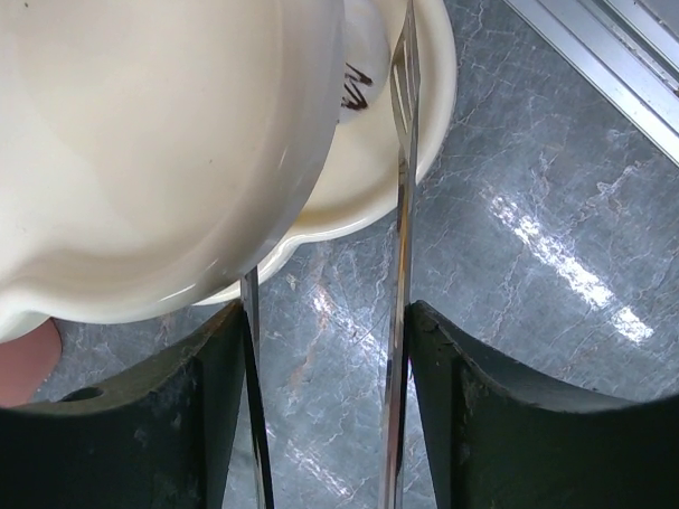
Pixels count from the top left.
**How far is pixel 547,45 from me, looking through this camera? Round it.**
21 centimeters

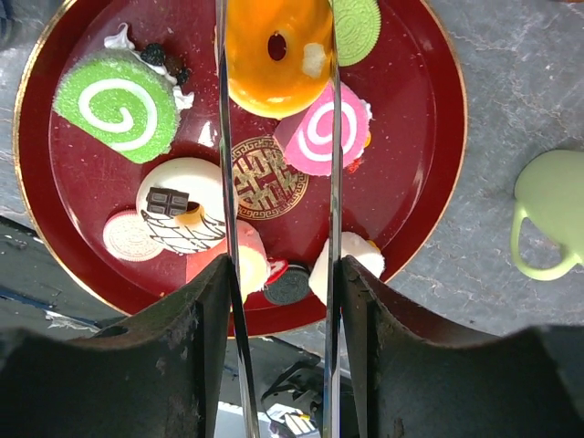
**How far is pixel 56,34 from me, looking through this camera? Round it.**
17 centimeters

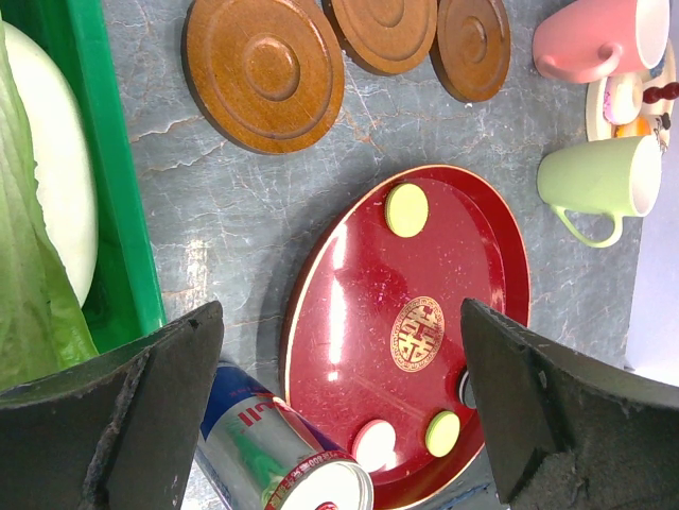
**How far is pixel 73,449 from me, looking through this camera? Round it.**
7 centimeters

